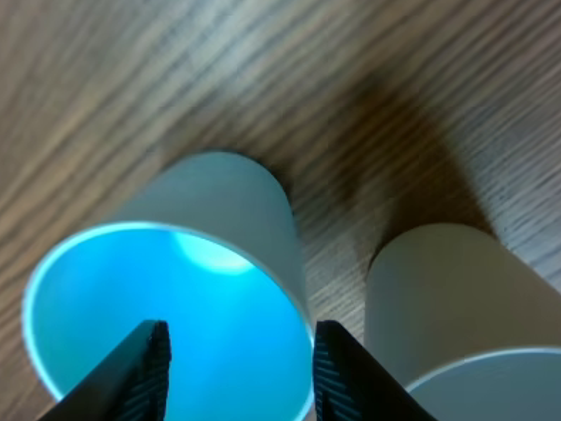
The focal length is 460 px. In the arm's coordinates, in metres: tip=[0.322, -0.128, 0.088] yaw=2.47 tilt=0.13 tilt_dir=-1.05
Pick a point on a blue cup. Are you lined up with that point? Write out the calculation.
Blue cup: pixel (191, 263)
Where the gripper would land: (261, 194)
Error right in the image ≈ -0.030 m
Error up in the image ≈ -0.041 m
Image right, in the arm's axes = (cos(yaw), sin(yaw)) = (cos(2.47), sin(2.47)) = (-0.783, 0.622)
Image up, in the arm's axes = (-sin(yaw), cos(yaw)) = (-0.622, -0.783)
Move = error right * image right + error up * image up = -0.030 * (-0.783, 0.622) + (-0.041) * (-0.622, -0.783) = (0.049, 0.013) m
Goal = tip + move = (0.322, -0.128) + (0.049, 0.013) = (0.371, -0.115) m
Distance to move = sqrt(0.049^2 + 0.013^2) = 0.051 m
Lined up (within 0.02 m)? 0.051 >= 0.02, so no
